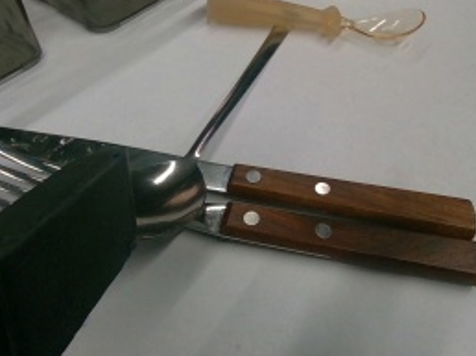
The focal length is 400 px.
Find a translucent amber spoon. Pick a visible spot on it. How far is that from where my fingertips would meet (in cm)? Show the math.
Where the fingertips would meet: pixel (325, 161), depth ~ 11.4 cm
Translucent amber spoon: pixel (307, 11), depth ~ 23.9 cm
Forward = object depth - fingertip depth = 23.9 - 11.4 = 12.5 cm
Right of the fingertips ~ 0.0 cm
Down from the fingertips ~ -8.1 cm
Total distance = sqrt(forward**2 + right**2 + down**2) = sqrt(12.5**2 + 0.0**2 + (-8.1)**2) = 14.9 cm
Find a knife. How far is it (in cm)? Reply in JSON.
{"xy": [344, 200], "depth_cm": 15.5}
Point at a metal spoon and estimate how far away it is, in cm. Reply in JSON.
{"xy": [166, 190], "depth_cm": 13.5}
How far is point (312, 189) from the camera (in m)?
0.157
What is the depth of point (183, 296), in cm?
13.6
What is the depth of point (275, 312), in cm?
13.6
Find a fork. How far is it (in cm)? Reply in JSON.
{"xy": [11, 174], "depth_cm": 15.3}
